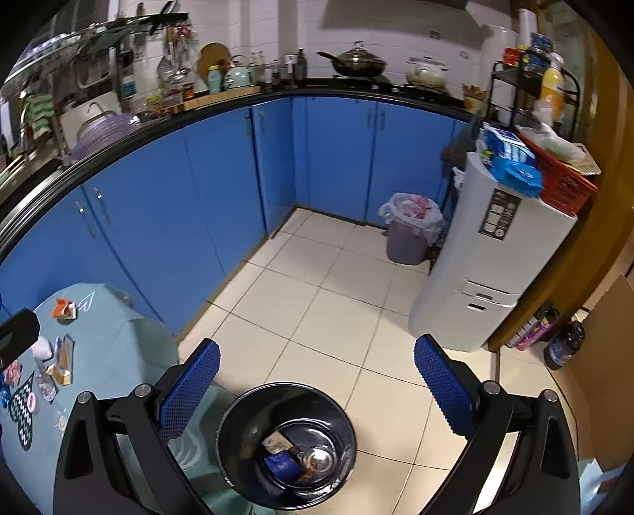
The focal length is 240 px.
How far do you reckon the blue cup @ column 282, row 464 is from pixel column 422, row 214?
roughly 45.0 inches
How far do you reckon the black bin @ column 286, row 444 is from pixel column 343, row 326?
roughly 22.5 inches
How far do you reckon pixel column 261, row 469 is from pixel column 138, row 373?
roughly 14.9 inches
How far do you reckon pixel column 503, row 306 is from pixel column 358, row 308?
roughly 23.6 inches
